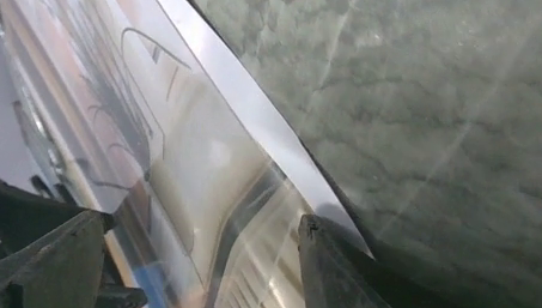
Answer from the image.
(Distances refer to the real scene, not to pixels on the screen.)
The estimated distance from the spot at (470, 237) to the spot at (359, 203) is 1.2 in.
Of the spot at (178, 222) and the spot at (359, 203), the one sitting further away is the spot at (178, 222).
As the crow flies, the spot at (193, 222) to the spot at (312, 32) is 4.6 in.
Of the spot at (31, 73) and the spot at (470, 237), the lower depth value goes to the spot at (470, 237).
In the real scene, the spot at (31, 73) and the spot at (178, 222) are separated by 12.0 in, point to point.
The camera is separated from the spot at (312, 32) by 4.8 in.
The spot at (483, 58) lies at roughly 3.5 in from the camera.
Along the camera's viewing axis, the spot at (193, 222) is 8.5 in out.
